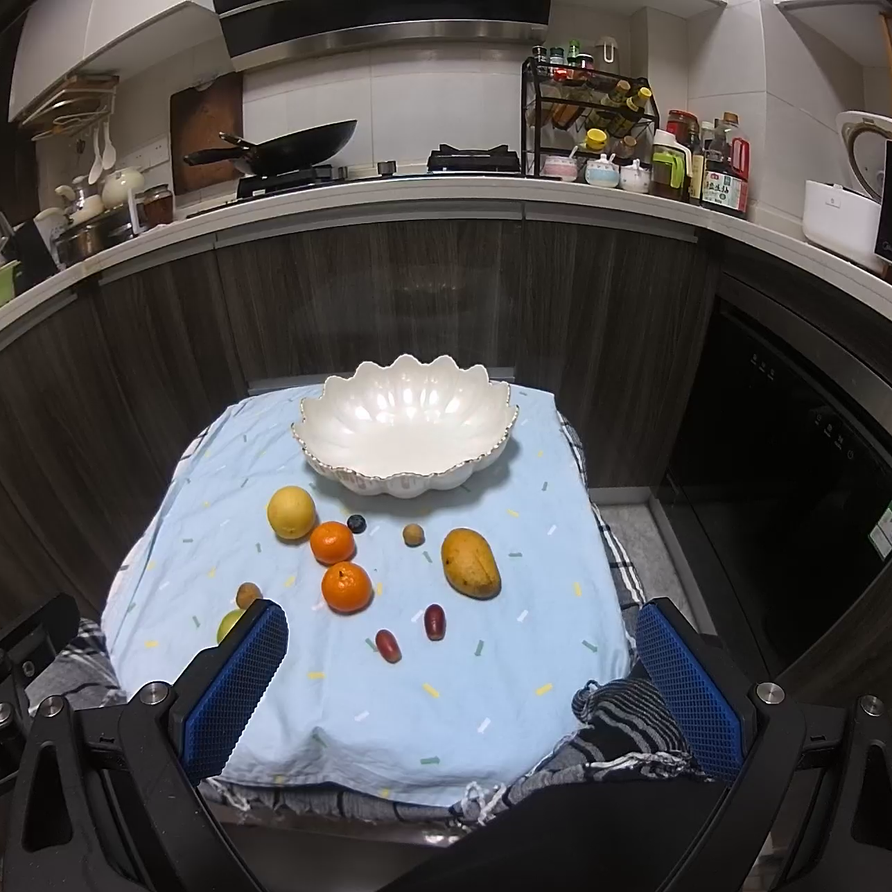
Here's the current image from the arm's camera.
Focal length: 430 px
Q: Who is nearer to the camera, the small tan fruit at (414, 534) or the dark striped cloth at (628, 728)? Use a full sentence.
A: Of the small tan fruit at (414, 534) and the dark striped cloth at (628, 728), the camera is closer to the dark striped cloth.
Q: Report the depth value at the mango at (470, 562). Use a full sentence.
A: The estimated depth of the mango at (470, 562) from the camera is 15.3 in.
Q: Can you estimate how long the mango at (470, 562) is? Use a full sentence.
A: From one end to the other, the mango at (470, 562) is roughly 2.8 in.
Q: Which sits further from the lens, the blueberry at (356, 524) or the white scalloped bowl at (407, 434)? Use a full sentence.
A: Of the white scalloped bowl at (407, 434) and the blueberry at (356, 524), the camera is farther from the white scalloped bowl.
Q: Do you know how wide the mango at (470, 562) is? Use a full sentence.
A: In reality, the mango at (470, 562) is 1.9 in wide.
